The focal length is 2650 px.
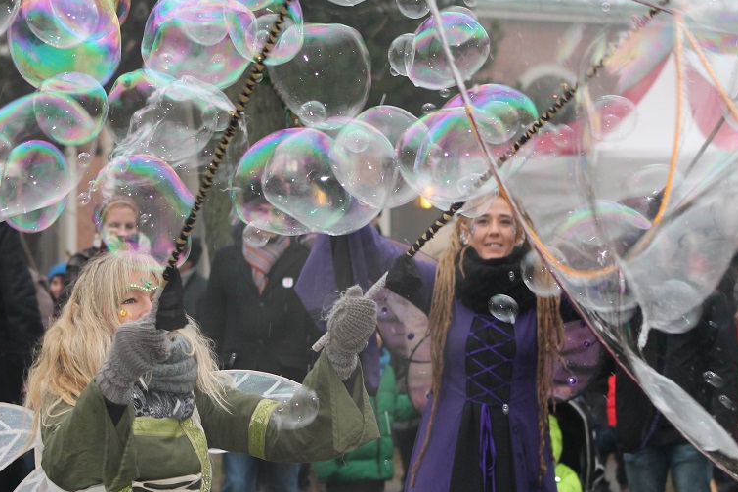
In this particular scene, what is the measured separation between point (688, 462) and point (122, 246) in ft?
10.3

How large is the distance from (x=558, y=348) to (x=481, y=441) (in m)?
0.46

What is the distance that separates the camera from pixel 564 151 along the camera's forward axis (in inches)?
279

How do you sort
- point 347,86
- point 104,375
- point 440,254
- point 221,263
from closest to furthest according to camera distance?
point 104,375
point 347,86
point 440,254
point 221,263

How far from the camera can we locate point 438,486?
27.8ft

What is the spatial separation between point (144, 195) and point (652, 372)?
5.46ft

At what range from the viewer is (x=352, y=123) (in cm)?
781

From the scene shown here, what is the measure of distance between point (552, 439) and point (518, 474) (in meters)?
2.15

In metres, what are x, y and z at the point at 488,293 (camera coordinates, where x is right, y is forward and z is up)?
(0.39, 8.59, -0.15)

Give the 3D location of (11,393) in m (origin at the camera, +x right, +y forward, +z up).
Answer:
(-1.52, 11.25, -0.63)

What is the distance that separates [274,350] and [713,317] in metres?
4.57

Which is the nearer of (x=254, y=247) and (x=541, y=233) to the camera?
(x=541, y=233)

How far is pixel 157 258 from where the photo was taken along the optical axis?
7.48 m

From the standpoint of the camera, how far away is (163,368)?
6.57m

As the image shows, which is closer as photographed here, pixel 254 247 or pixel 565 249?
pixel 565 249

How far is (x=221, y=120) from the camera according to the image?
26.1 feet

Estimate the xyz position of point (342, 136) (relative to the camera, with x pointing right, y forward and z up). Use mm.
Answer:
(-77, 7736, 319)

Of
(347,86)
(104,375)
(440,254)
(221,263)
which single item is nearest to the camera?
(104,375)

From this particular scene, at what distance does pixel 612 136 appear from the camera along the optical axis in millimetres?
6861

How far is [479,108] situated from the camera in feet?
24.8

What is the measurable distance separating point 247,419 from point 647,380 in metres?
1.04

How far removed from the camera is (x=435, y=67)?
8156mm
